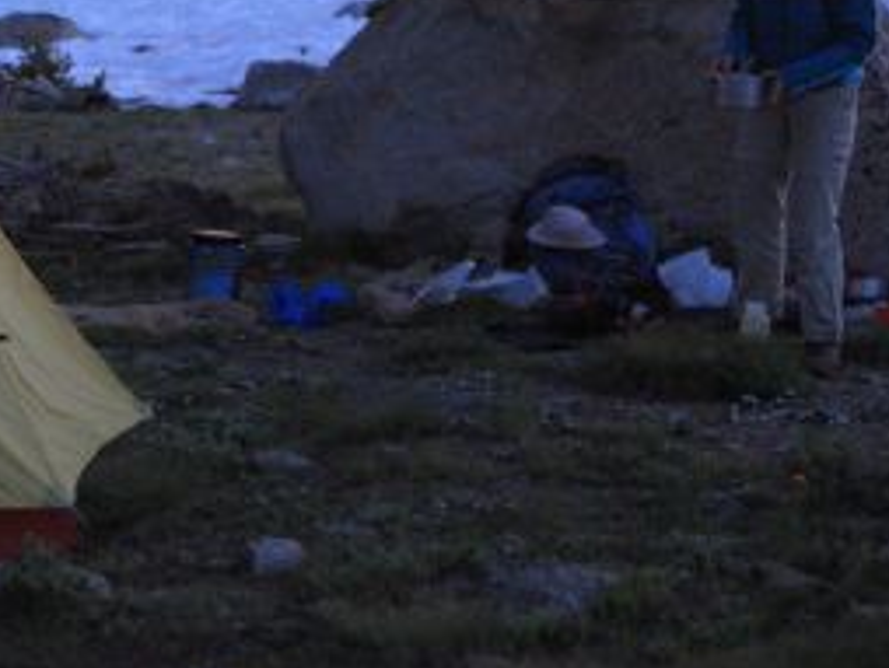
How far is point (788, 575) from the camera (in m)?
5.551
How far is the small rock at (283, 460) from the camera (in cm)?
713.7
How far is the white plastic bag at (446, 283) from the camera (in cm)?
1000.4
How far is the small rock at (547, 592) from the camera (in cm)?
563.3
